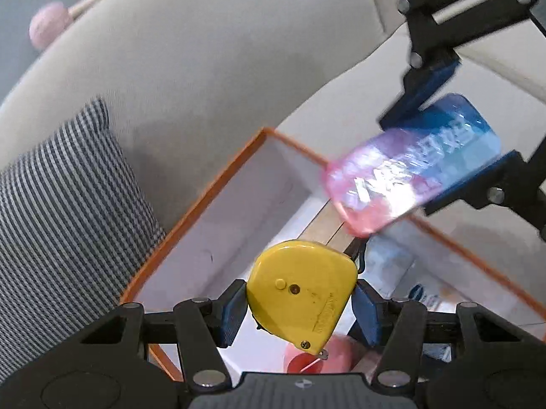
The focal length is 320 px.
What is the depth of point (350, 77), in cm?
46.4
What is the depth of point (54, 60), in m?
0.268
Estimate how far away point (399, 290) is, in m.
0.298
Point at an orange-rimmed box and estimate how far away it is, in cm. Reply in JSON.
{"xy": [262, 201], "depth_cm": 34.1}
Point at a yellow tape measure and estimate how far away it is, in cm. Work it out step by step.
Position in the image: (300, 283)
Edges: (252, 269), (342, 311)
Apparent size = √((342 - 252)² + (311 - 269)²) = 99 px
Real size ≈ 4.3 cm
Distance = focal length · real size / apparent size = 320 · 4.3 / 99 = 13.9 cm
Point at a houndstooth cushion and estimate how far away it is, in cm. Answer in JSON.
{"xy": [59, 232], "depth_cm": 25.8}
